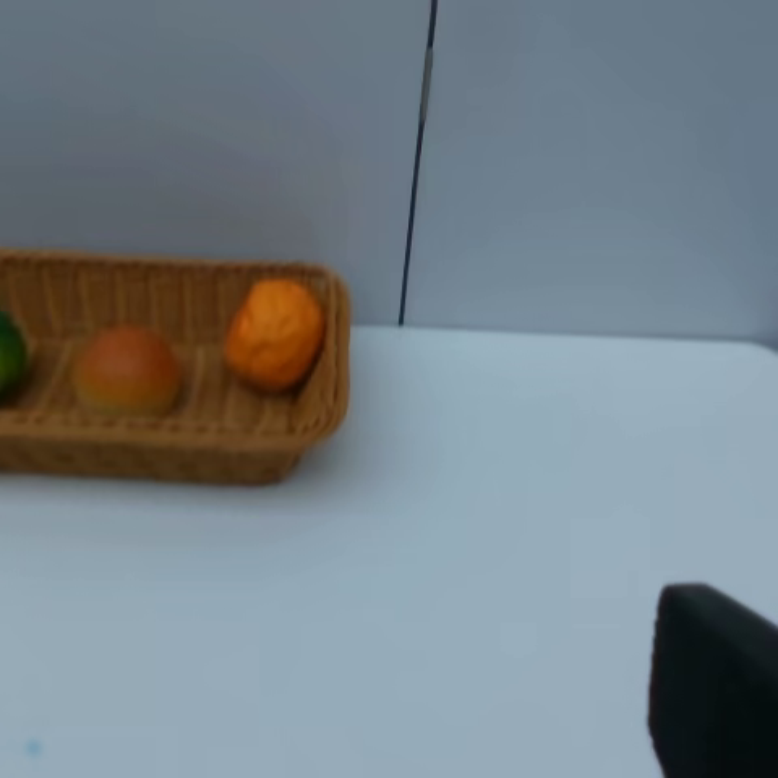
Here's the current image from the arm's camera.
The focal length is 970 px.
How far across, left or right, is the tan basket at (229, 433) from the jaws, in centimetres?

Left: 1.9 cm

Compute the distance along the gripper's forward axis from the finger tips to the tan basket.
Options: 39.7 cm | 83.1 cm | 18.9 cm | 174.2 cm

39.7 cm

